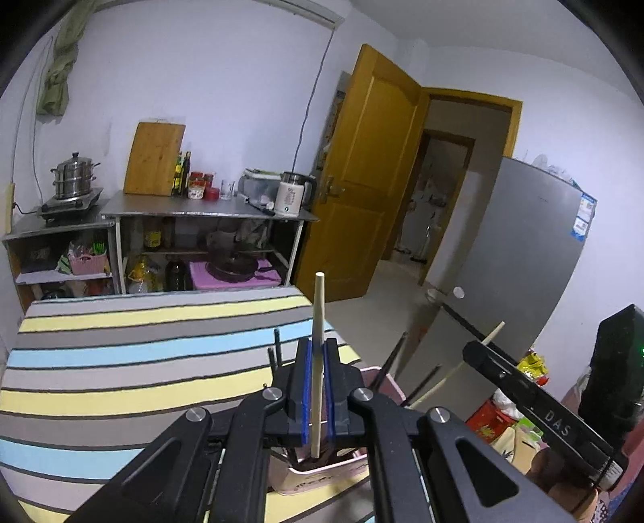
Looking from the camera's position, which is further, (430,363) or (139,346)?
(430,363)

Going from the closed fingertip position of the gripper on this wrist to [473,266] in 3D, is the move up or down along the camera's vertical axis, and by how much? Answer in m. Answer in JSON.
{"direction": "up", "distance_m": 0.099}

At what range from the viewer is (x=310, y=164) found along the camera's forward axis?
171.2 centimetres

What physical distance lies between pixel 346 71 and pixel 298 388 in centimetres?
209.4

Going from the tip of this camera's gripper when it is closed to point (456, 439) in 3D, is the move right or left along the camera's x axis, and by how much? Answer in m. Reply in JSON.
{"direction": "right", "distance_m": 0.042}

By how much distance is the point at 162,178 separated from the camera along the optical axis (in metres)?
1.137

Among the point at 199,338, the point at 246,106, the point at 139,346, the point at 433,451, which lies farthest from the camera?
the point at 246,106

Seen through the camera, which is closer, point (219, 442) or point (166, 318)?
point (219, 442)

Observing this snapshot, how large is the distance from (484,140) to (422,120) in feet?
3.905

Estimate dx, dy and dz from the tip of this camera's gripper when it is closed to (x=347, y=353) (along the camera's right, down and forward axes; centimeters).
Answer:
(6.1, 12.0, 37.9)

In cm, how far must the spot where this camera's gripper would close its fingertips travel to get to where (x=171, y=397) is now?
32.1

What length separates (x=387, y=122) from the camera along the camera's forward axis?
1427mm

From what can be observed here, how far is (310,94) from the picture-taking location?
1.386m

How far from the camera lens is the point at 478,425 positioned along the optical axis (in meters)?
0.939

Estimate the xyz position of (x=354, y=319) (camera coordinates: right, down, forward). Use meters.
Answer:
(0.283, 0.303, 1.943)

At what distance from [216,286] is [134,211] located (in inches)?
24.08

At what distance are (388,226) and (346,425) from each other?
2.092m

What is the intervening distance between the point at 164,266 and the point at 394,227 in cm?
284.0

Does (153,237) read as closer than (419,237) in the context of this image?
Yes

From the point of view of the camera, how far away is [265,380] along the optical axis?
39.6 cm

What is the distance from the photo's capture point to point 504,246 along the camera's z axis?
0.822m

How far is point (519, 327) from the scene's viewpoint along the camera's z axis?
77.1cm

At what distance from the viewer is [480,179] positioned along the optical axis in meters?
2.178

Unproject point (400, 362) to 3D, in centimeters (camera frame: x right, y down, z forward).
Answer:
(57.1, 57.2, 160.3)

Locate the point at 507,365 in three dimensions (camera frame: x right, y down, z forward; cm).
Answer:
(13.2, 5.9, 12.8)

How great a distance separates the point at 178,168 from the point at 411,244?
11.234 feet

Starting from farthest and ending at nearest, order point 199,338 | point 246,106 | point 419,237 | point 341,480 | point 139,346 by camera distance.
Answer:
1. point 419,237
2. point 246,106
3. point 199,338
4. point 139,346
5. point 341,480
